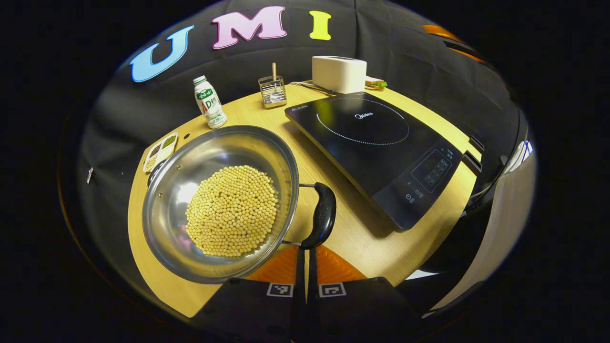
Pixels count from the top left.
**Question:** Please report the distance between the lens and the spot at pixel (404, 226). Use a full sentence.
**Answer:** In camera coordinates, the spot at pixel (404, 226) has a depth of 14.0 centimetres.

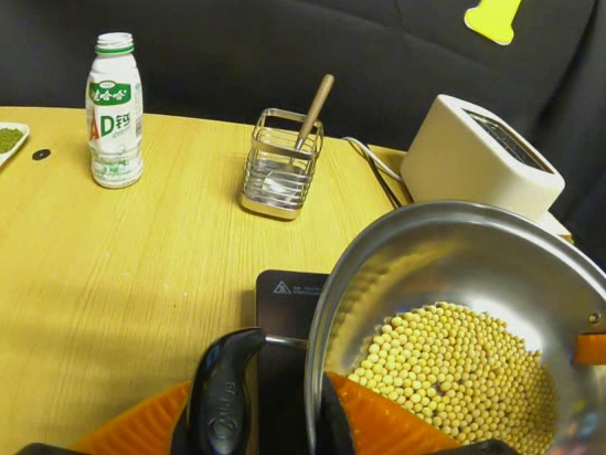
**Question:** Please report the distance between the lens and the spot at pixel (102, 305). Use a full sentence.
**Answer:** In camera coordinates, the spot at pixel (102, 305) has a depth of 26.9 centimetres.

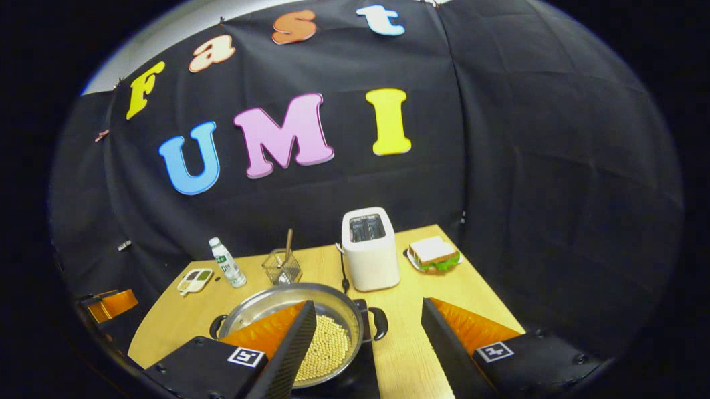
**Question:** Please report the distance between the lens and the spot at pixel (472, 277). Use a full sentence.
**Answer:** In camera coordinates, the spot at pixel (472, 277) has a depth of 47.0 centimetres.

